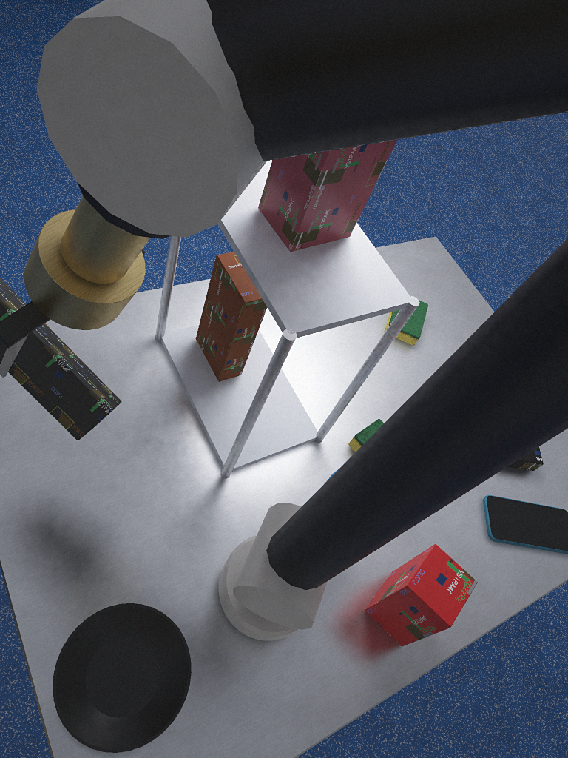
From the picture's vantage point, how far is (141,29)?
204 mm

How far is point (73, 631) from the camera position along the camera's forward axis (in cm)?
62.5

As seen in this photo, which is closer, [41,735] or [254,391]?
[254,391]

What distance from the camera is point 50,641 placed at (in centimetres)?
63.4

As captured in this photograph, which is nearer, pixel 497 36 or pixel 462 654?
pixel 497 36

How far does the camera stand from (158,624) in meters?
0.66

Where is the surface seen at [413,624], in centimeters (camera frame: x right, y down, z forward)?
(15.3, 29.1, 68.5)

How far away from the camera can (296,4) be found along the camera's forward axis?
0.20 m

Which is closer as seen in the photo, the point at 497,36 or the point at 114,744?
the point at 497,36

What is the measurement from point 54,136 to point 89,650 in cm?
56.5

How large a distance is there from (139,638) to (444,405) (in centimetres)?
50.2

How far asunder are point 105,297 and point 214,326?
44.8 centimetres

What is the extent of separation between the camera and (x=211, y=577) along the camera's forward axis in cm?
71.9

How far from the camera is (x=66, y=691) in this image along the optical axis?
600 mm

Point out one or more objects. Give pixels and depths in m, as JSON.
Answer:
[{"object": "plate", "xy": [121, 677], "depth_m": 0.630}]

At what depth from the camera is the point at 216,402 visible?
2.777ft

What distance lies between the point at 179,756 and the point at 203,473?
324 mm

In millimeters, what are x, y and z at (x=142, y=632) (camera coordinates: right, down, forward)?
(-161, 289, 657)
